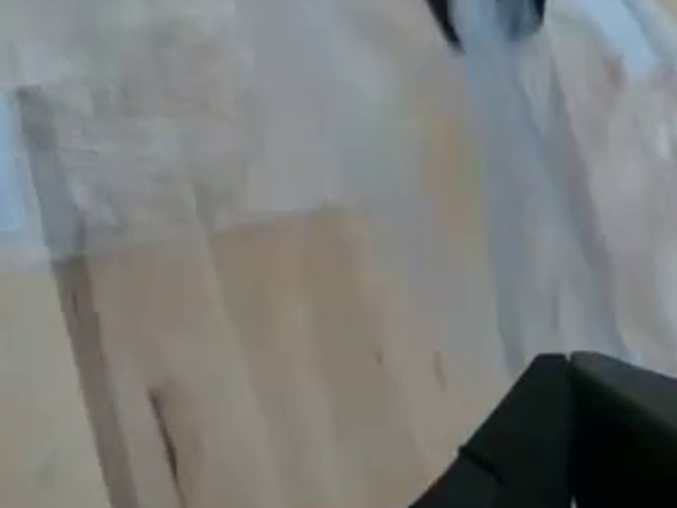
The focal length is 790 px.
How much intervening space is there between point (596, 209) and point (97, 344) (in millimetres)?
174

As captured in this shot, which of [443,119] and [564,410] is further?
[443,119]

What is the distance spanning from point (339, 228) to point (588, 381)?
0.584 feet

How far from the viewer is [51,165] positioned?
0.26m

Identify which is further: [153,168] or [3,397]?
[153,168]

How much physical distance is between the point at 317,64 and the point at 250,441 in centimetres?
13.0

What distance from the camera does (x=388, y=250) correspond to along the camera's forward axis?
26.4 cm

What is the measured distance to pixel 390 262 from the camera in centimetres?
26.3

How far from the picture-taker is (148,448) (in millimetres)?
233

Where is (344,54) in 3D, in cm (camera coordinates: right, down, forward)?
(0.3, -7.1, 28.5)

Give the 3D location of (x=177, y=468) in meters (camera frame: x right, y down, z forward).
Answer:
(-0.043, 0.060, 0.233)

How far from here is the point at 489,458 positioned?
0.07 m

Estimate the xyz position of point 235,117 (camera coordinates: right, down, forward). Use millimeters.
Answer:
(-32, -45, 270)

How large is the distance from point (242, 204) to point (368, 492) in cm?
9.8

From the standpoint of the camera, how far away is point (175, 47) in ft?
0.90

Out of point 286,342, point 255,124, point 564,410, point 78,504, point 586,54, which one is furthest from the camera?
point 586,54

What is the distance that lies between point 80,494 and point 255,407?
0.164ft

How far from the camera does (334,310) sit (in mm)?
255

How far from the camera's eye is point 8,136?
255 millimetres

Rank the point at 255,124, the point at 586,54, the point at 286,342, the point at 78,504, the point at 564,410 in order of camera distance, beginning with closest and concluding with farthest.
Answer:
the point at 564,410 < the point at 78,504 < the point at 286,342 < the point at 255,124 < the point at 586,54

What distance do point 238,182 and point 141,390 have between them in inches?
2.78

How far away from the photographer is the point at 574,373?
0.09 meters

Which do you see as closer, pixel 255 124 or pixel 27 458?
pixel 27 458
